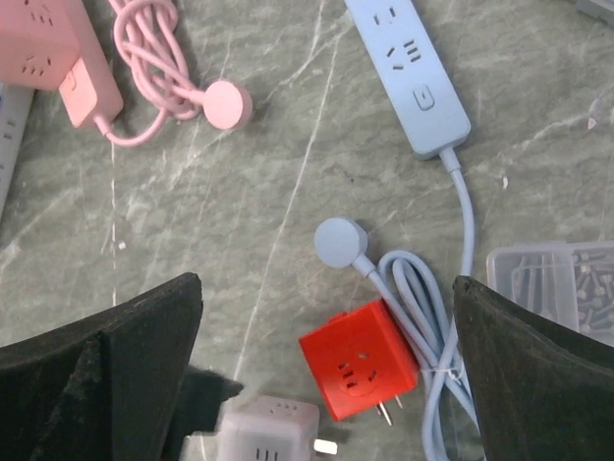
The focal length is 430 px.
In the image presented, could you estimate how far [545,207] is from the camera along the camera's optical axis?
29.7cm

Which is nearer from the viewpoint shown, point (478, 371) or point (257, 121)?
point (478, 371)

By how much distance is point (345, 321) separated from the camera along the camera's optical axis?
0.27 m

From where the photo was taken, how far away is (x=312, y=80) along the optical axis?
356 millimetres

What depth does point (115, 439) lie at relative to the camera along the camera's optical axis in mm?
97

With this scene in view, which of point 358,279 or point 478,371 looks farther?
point 358,279

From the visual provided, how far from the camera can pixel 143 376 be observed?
109mm

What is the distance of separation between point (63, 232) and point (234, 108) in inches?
8.42

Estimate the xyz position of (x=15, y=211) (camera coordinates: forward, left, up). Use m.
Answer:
(0.436, 0.283, 0.018)

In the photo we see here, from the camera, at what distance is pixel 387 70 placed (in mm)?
310

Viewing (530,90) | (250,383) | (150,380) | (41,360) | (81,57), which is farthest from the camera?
(81,57)

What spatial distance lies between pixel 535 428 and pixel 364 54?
322 mm

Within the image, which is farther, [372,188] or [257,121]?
[257,121]

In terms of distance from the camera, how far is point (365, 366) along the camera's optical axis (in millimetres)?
269

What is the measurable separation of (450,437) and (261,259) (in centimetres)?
19.8

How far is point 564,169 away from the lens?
0.967 ft

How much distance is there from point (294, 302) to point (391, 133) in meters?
0.16

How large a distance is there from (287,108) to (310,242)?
0.376ft

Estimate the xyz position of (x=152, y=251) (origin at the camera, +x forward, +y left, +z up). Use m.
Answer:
(0.388, 0.135, -0.018)

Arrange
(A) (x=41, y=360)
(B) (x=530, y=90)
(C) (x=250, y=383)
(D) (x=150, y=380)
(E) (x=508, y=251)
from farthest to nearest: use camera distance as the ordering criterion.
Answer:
(C) (x=250, y=383) > (B) (x=530, y=90) > (E) (x=508, y=251) > (D) (x=150, y=380) > (A) (x=41, y=360)

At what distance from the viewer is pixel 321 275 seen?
0.34 m

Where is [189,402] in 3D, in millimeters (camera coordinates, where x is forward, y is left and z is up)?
(157, 42, -62)

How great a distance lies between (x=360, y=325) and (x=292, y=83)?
211 mm
